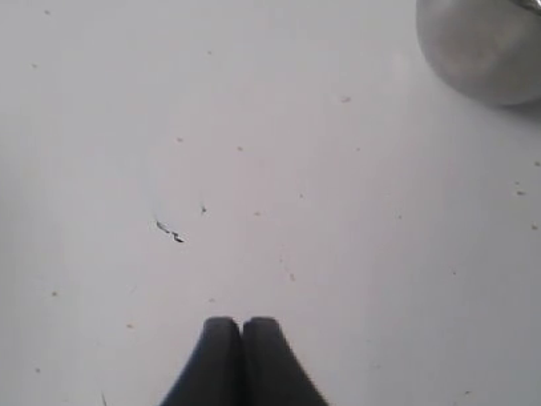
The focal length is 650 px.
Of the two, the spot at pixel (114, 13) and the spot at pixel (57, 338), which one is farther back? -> the spot at pixel (114, 13)
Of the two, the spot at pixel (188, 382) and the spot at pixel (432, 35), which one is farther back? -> the spot at pixel (432, 35)
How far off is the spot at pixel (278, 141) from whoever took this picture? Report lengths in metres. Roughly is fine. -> around 0.28 m
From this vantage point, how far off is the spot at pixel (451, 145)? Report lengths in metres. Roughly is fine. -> around 0.28 m
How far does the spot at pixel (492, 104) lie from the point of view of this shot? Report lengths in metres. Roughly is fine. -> around 0.28 m
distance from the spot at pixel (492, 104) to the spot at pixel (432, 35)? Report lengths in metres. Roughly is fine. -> around 0.05 m
